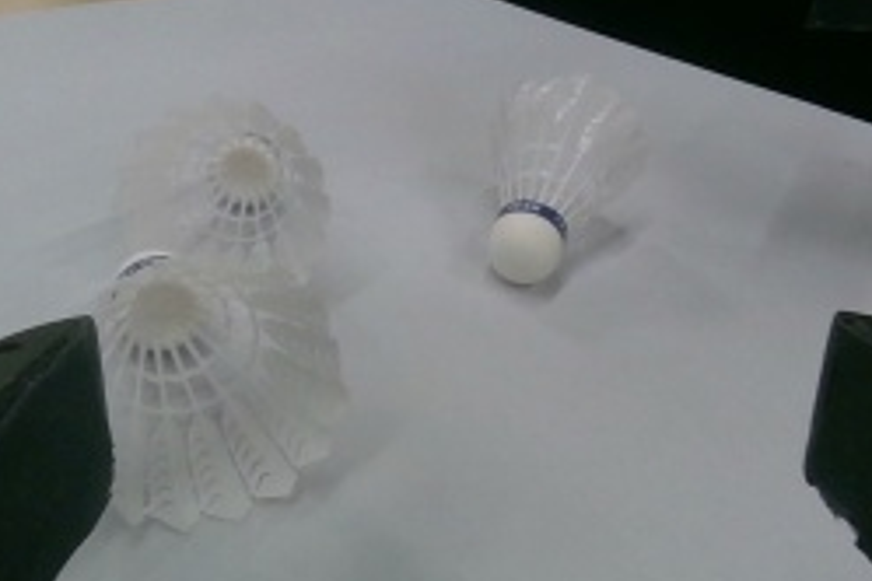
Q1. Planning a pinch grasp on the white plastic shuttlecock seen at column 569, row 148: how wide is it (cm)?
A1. 4.8 cm

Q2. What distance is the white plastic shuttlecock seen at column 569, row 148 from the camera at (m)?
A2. 0.276 m

